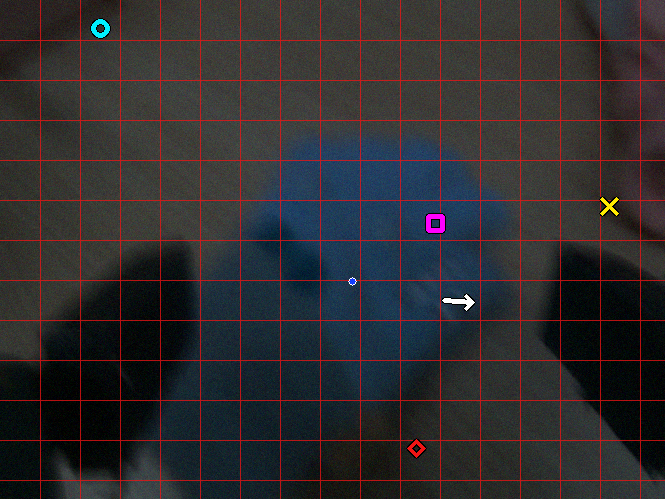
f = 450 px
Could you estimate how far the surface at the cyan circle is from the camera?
Approximately 254 mm.
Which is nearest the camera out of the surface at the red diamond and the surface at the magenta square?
The surface at the red diamond.
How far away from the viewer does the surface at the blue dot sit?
Approximately 144 mm.
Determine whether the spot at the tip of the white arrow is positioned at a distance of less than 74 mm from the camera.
No.
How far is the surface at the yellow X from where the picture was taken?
Approximately 163 mm.
